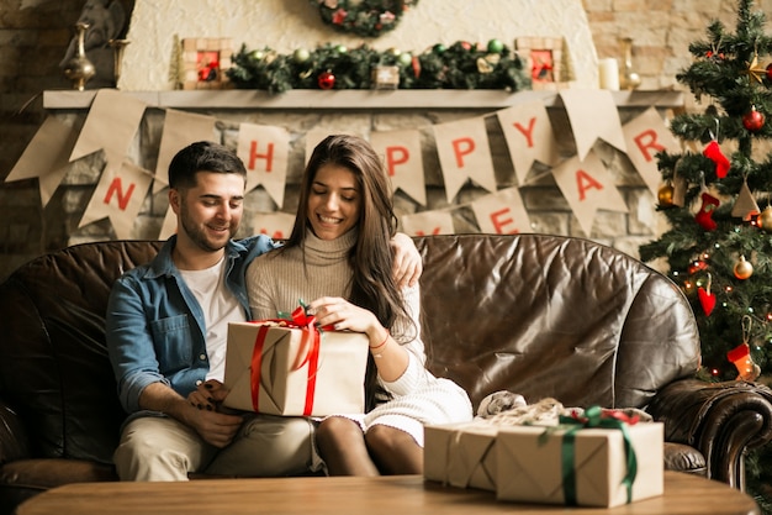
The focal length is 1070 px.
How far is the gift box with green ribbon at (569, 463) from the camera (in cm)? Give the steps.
Edge pixels: (495, 457), (664, 457)
Real span ~ 25.8 cm
Span in pixels = 664 - 495 = 169 px
Depth = focal length * real span / span in pixels = 1070 * 25.8 / 169 = 163.3 cm
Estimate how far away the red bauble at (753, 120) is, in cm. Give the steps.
Edge pixels: (761, 112), (746, 129)
Real span ~ 7.8 cm
Span in pixels = sqrt((761 - 746)**2 + (129 - 112)**2) = 23 px
Depth = focal length * real span / span in pixels = 1070 * 7.8 / 23 = 362.9 cm
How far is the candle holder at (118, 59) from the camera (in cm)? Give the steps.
Edge pixels: (128, 40), (115, 87)
Real span ~ 20.4 cm
Span in pixels = sqrt((128 - 115)**2 + (87 - 40)**2) = 49 px
Depth = focal length * real span / span in pixels = 1070 * 20.4 / 49 = 445.5 cm
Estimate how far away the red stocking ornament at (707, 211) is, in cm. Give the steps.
Edge pixels: (709, 193), (704, 230)
Real span ~ 13.0 cm
Span in pixels = sqrt((709 - 704)**2 + (230 - 193)**2) = 37 px
Depth = focal length * real span / span in pixels = 1070 * 13.0 / 37 = 375.9 cm
